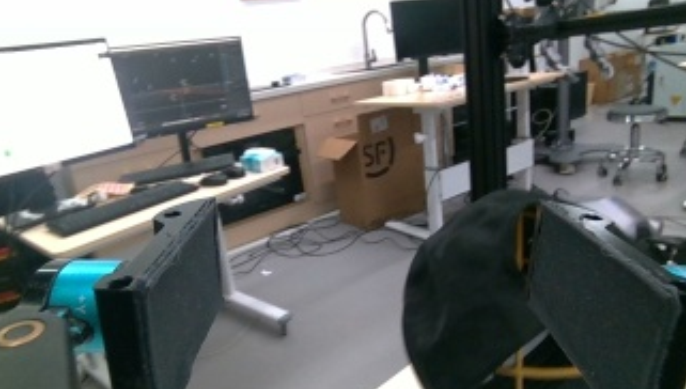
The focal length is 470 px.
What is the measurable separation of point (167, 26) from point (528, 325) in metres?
2.989

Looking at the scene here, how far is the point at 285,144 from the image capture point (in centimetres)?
274.9

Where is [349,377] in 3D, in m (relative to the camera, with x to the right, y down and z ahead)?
(0.019, 0.587, 1.473)

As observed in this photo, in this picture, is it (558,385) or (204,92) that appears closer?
(558,385)

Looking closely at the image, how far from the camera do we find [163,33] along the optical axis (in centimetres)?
277.9

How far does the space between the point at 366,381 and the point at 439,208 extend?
1045mm

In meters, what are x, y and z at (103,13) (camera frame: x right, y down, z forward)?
(-1.334, -1.005, 2.556)

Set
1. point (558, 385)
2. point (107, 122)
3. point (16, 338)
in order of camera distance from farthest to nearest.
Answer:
point (107, 122), point (558, 385), point (16, 338)

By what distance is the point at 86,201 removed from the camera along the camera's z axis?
1.456 meters

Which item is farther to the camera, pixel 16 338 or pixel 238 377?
pixel 238 377

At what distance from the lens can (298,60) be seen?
11.021 ft

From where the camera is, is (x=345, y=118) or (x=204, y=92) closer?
(x=204, y=92)

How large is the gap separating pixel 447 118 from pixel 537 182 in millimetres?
982

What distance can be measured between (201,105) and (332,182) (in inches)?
52.07

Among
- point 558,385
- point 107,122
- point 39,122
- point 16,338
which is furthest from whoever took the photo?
point 107,122

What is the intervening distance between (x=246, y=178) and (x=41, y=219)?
623mm

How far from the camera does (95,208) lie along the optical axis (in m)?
1.367

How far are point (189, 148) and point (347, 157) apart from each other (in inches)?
38.59

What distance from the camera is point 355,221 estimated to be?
2.723m

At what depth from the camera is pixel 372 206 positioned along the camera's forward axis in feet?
8.561

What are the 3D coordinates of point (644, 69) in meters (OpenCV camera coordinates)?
(3.085, -1.280, 4.853)

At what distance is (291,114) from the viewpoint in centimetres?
273.3

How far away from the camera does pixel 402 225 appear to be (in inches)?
100.05
